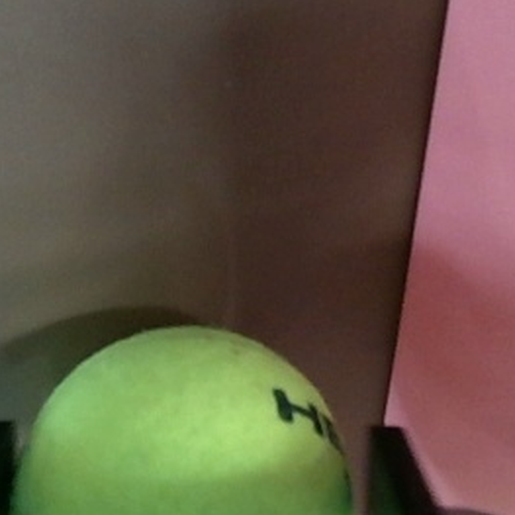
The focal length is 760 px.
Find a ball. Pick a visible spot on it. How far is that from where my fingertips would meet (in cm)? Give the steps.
Where the fingertips would meet: pixel (197, 455), depth ~ 16.4 cm
Ball: pixel (185, 492), depth ~ 12.3 cm
Ahead = object depth - fingertip depth = 12.3 - 16.4 = -4.1 cm
Right of the fingertips ~ 0.1 cm
Down from the fingertips ~ -0.9 cm
Total distance = sqrt(ahead**2 + right**2 + down**2) = sqrt((-4.1)**2 + 0.1**2 + (-0.9)**2) = 4.2 cm
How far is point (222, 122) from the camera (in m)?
0.146
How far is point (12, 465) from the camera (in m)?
0.158
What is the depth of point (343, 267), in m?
0.184
